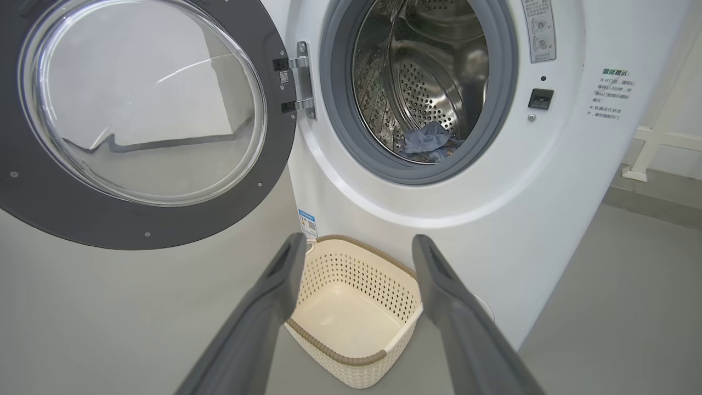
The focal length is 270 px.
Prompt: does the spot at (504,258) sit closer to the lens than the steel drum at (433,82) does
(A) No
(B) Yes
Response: (B)

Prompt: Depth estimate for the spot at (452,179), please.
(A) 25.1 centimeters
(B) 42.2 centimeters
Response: (B)

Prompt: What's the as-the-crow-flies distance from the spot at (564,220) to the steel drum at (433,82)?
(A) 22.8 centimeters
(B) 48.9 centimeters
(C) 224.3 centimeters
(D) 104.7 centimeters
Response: (B)

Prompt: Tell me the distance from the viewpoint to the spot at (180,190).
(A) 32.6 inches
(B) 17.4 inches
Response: (B)

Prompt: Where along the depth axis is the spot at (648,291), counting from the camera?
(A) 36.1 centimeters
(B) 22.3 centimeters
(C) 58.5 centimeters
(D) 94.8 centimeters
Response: (C)

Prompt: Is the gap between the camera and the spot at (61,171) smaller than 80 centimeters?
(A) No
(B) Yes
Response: (B)

